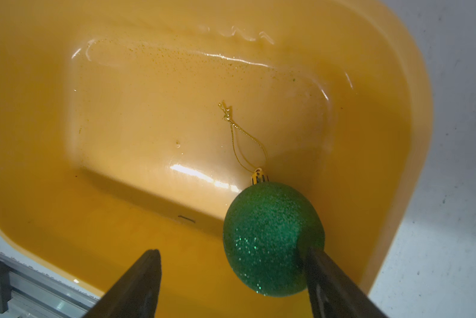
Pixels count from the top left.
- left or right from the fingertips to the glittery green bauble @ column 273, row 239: right
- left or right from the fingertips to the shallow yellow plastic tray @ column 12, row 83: left
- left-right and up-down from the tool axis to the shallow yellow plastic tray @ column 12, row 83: left: 14.7 centimetres, up: 6.1 centimetres
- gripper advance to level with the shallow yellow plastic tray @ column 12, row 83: 8.0 centimetres
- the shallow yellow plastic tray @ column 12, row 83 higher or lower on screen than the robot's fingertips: higher
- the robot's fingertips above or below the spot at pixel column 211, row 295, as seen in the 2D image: above
